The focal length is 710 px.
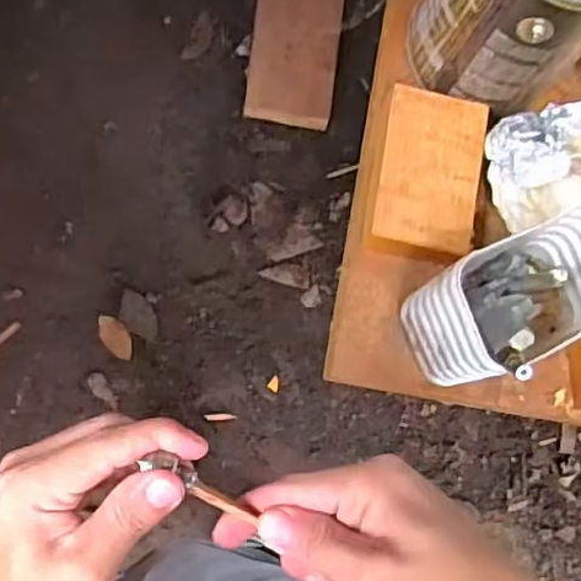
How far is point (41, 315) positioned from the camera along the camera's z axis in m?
1.476

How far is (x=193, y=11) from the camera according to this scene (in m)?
1.735

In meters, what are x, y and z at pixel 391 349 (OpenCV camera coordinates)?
(0.107, 0.069, 0.765)

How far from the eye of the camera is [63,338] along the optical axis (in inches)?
58.13

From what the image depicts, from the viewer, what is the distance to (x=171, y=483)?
0.284 meters

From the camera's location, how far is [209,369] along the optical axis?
1.524 meters

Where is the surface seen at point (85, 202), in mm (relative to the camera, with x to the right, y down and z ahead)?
(-430, -168, 1535)

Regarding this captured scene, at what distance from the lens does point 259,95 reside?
1664 mm

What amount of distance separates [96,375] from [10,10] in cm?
79.6

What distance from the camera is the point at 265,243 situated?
161.1 centimetres

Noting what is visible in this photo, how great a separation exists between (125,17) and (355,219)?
1.110m

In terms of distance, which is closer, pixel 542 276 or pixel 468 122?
pixel 542 276

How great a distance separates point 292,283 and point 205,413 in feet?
1.132

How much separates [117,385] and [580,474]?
105.6 cm

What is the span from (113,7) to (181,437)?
158.4 cm

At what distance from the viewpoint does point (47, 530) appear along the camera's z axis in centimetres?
27.9

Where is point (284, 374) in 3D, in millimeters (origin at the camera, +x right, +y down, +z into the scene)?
(-15, 194, 1552)

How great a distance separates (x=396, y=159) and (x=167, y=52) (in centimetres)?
106.2

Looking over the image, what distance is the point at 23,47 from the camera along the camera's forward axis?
1.626 m
